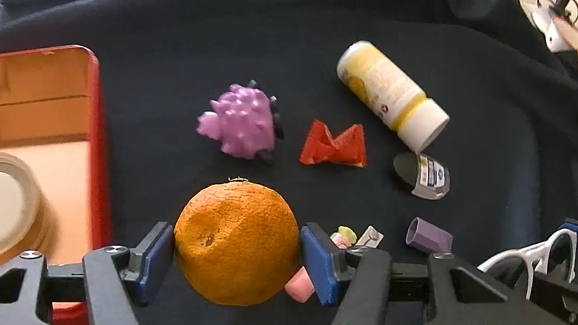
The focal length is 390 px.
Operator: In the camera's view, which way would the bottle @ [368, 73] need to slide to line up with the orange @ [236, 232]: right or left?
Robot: left
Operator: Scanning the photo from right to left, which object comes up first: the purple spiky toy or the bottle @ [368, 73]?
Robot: the bottle
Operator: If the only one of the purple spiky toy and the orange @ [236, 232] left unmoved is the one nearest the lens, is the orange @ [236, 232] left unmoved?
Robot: yes
